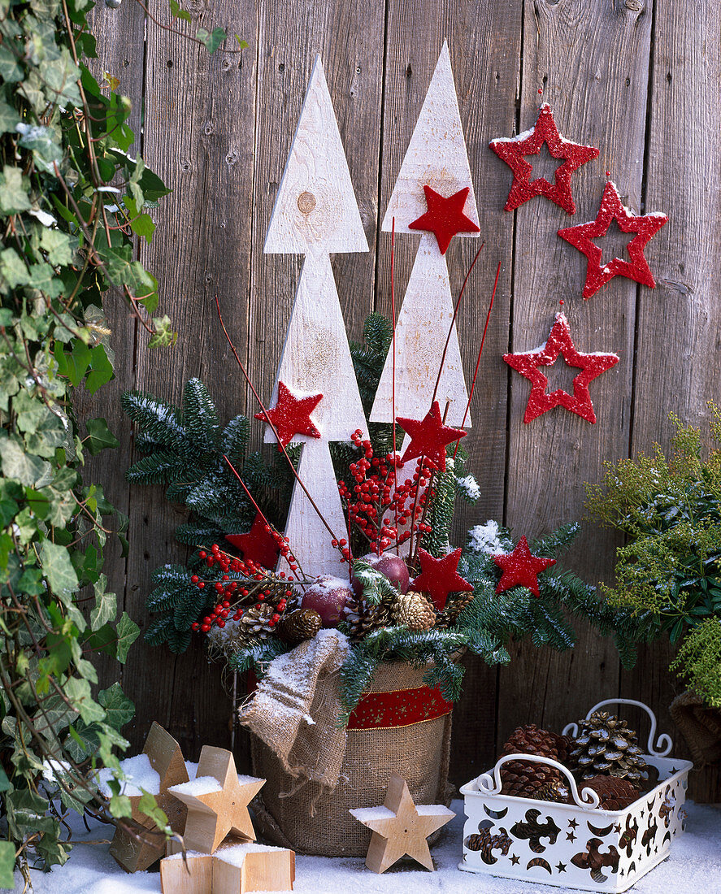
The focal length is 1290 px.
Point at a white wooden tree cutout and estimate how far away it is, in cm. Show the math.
Pixel: (319, 318)
Endpoints: (319, 56), (319, 571)
Span in pixels = 571 − 56 = 515 px
Real span ≈ 64.3 cm
Distance = focal length × real span / span in pixels = 1290 × 64.3 / 515 = 161.1 cm
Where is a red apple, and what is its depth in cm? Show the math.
Pixel: (386, 570)
Endpoints: (353, 578), (407, 571)
Span in pixels = √((407 − 353)² + (578 − 571)²) = 54 px
Real span ≈ 6.1 cm
Distance = focal length × real span / span in pixels = 1290 × 6.1 / 54 = 145.7 cm
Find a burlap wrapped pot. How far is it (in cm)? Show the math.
Pixel: (357, 780)
Endpoints: (264, 836), (450, 714)
Span in pixels = √((450 − 264)² + (836 − 714)²) = 222 px
Real span ≈ 24.8 cm
Distance = focal length × real span / span in pixels = 1290 × 24.8 / 222 = 144.1 cm
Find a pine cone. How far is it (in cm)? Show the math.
Pixel: (606, 749)
Endpoints: (578, 735), (647, 769)
Span in pixels = √((647 − 578)² + (769 − 735)²) = 77 px
Real span ≈ 8.7 cm
Distance = focal length × real span / span in pixels = 1290 × 8.7 / 77 = 145.8 cm
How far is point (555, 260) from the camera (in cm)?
170.9
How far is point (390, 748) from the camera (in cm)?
143.2
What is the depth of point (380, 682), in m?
1.413
